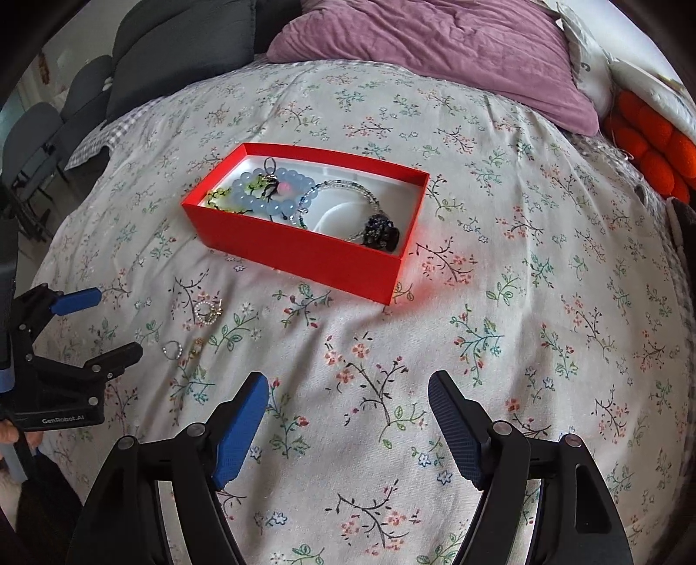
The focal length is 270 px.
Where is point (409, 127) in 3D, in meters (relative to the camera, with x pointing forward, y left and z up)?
(0.283, -0.077, 0.230)

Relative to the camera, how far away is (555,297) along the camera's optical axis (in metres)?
0.190

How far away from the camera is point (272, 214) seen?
0.599ft

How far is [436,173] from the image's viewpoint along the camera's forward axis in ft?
0.817

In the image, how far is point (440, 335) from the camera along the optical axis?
0.177m

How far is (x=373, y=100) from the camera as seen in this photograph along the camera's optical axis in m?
0.294

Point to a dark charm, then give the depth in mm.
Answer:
(382, 233), 164 mm

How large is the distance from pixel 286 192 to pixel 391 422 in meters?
0.184

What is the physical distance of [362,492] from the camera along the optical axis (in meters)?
0.130

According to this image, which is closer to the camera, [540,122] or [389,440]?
[389,440]

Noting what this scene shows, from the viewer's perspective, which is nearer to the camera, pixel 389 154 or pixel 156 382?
pixel 156 382

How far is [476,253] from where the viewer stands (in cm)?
21.0

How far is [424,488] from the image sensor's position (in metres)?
0.131

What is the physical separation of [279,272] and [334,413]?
0.376 feet

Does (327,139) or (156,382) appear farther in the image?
(327,139)

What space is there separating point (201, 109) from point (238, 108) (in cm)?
9.9

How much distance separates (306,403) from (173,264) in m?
0.174

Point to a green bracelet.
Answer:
[218,198]

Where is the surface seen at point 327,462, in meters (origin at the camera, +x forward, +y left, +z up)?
(0.140, 0.013, -0.093)

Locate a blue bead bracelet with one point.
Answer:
(266, 191)

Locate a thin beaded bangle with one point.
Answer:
(344,196)
